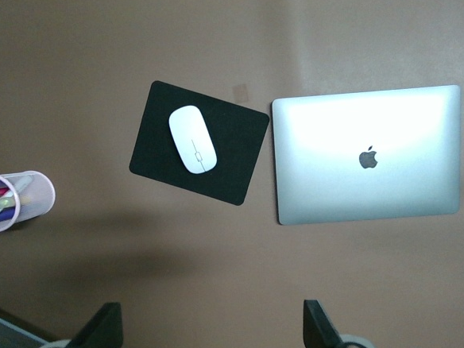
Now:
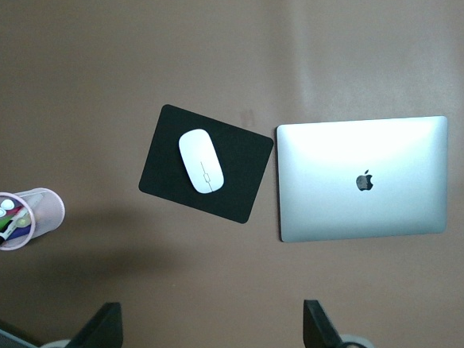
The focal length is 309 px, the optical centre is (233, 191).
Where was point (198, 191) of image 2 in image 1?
[190, 171]
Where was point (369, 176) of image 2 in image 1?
[373, 153]
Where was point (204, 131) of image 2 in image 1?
[195, 108]
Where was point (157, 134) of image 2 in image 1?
[147, 112]
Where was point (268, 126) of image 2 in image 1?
[263, 101]
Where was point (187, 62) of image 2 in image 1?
[177, 35]
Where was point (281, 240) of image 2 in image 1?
[279, 222]
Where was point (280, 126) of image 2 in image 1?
[275, 101]
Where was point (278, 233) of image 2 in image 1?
[276, 215]
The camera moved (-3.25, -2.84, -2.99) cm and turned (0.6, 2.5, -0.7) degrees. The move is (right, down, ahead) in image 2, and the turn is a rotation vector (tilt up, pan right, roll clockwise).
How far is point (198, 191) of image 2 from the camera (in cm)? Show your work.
Match in image 1: (190, 171)
Lens distortion: small
Corrected for the turn = (190, 171) rotated by (-0.6, -2.5, 0.7) degrees = (176, 174)
Shift in x = 176 − 198 = -22 px
Pixels from centre = 176 − 233 = -57 px
Depth = (focal length × move right − pixels from centre × move ahead) / shift = (309 × (-3.25) − (-57) × (-2.99)) / (-22) = (-1004.25 − 170.43) / (-22) = -1174.68 / (-22) = 53.4 cm
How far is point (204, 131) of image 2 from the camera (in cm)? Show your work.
Match in image 1: (195, 108)
Lens distortion: small
Corrected for the turn = (195, 108) rotated by (-0.6, -2.5, 0.7) degrees = (182, 110)
Shift in x = 182 − 204 = -22 px
Pixels from centre = 182 − 233 = -51 px
Depth = (focal length × move right − pixels from centre × move ahead) / shift = (309 × (-3.25) − (-51) × (-2.99)) / (-22) = (-1004.25 − 152.49) / (-22) = -1156.74 / (-22) = 52.6 cm
